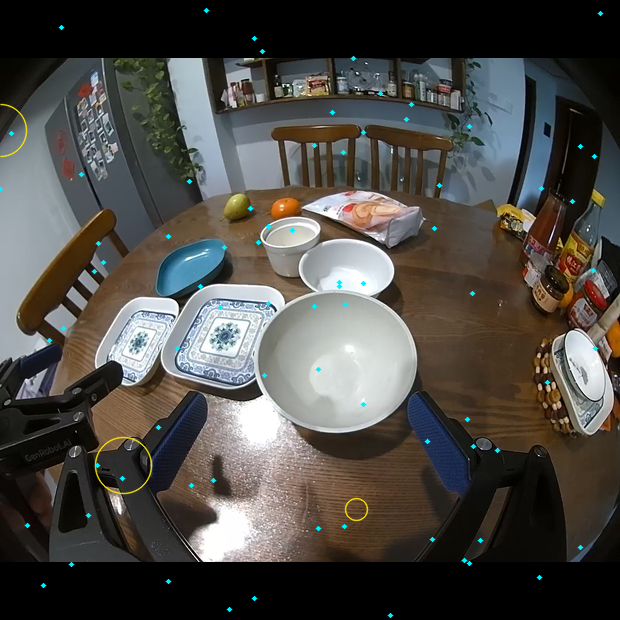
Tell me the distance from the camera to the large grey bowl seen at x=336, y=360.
251 millimetres.
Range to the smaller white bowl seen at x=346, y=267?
335 millimetres.
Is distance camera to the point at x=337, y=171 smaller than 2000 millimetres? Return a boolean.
True
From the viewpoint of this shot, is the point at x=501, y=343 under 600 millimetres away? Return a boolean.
True
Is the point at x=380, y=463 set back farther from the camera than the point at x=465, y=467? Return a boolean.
True
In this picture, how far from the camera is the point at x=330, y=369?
246 millimetres.
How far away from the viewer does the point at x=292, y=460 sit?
196 millimetres.
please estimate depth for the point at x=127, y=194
851 millimetres.
